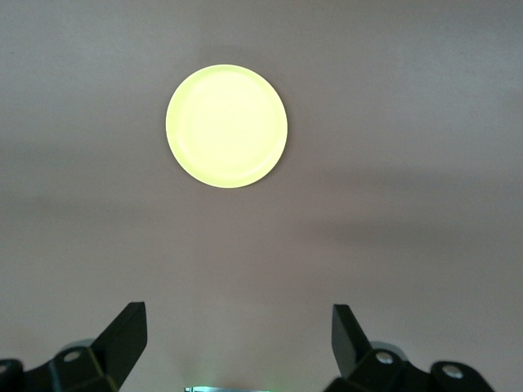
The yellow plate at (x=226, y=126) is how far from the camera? 49.6 centimetres
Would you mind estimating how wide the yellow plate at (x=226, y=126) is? 18.8 centimetres
